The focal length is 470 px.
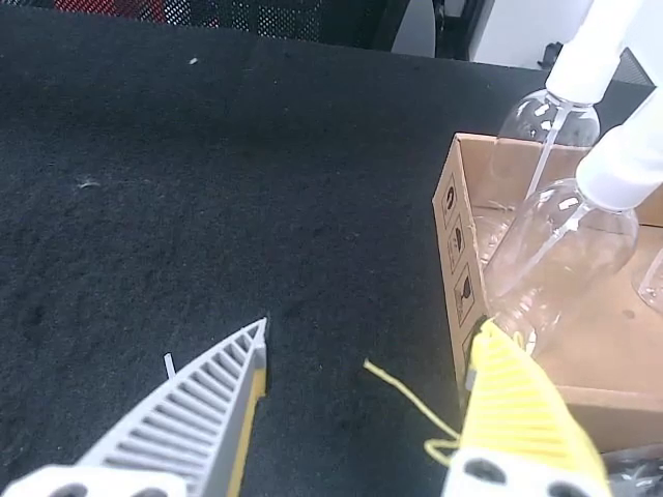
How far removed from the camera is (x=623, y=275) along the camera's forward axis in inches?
10.62

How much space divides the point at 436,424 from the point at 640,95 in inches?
13.84

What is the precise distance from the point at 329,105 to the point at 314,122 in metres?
0.026

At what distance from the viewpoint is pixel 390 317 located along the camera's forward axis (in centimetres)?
24.0

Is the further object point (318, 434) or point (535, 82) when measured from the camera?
point (535, 82)

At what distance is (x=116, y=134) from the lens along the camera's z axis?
0.312 m

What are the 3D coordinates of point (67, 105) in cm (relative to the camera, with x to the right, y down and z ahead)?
(-17.4, -9.6, 32.8)

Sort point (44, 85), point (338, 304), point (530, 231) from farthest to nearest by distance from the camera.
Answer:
point (44, 85) → point (338, 304) → point (530, 231)

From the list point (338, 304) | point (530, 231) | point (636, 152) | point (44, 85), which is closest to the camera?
point (636, 152)

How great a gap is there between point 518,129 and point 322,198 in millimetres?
115

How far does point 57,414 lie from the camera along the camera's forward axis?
0.653 feet

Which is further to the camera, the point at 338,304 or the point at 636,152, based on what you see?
the point at 338,304

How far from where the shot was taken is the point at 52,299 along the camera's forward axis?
23.2cm

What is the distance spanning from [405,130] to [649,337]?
0.193m

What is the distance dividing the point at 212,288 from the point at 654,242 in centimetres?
26.6

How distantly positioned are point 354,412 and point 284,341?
4.7 centimetres

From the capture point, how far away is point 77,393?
20.5cm

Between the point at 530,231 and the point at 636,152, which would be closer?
the point at 636,152

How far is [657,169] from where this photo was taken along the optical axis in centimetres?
13.8

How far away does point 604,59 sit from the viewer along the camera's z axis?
183 millimetres

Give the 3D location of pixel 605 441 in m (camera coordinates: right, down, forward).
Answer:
(0.115, 0.079, 0.188)

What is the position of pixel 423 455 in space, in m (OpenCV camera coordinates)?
(0.044, 0.090, 0.200)

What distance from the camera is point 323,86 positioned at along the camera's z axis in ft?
1.198
